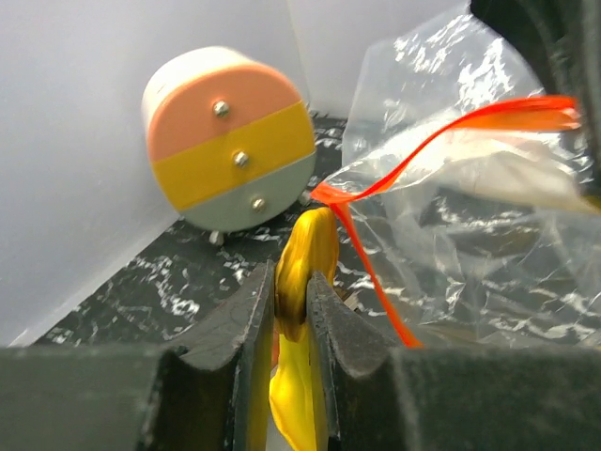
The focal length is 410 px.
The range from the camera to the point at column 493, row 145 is 5.3 in.
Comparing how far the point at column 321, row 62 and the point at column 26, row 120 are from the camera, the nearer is the point at column 26, row 120.
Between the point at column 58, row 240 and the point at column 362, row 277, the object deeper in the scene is the point at column 58, row 240.
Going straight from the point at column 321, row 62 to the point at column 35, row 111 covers 22.7 in.
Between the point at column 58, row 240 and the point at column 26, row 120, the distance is 6.9 in.
